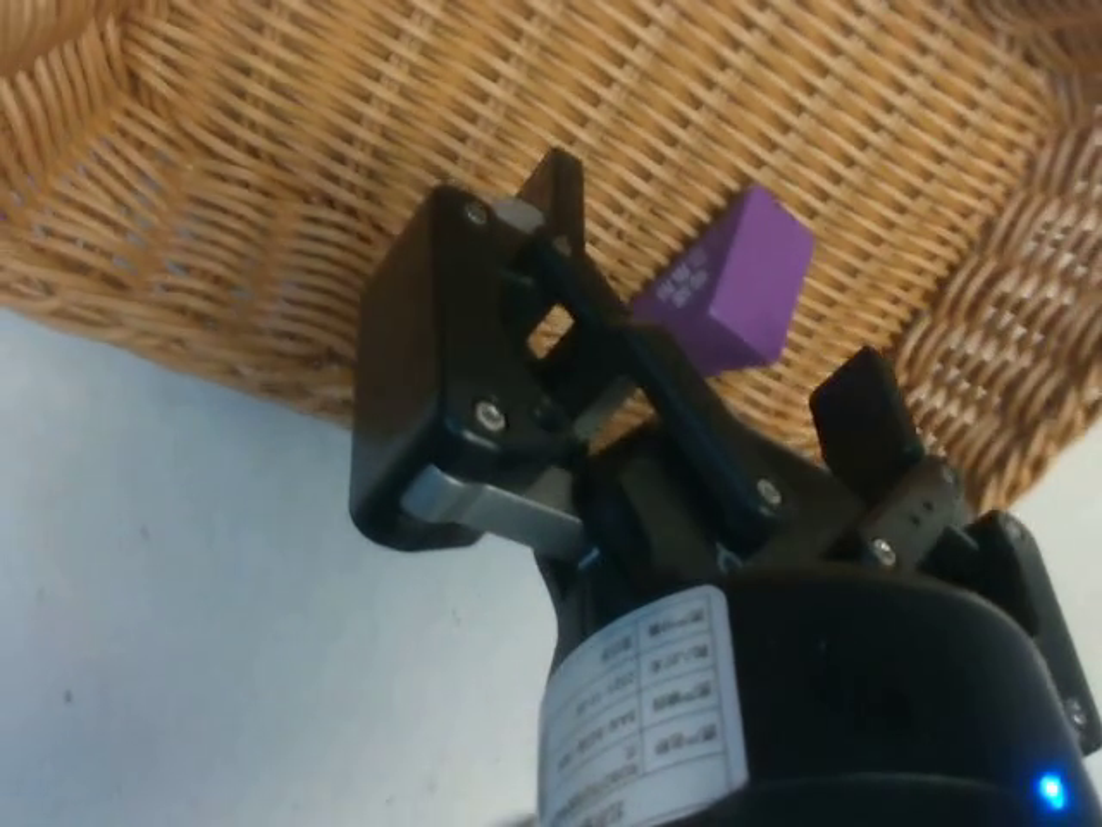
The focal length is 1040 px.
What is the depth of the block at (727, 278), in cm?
28.9
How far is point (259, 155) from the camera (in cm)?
25.9
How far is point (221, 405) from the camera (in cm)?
30.1
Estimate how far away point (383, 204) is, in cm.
27.0
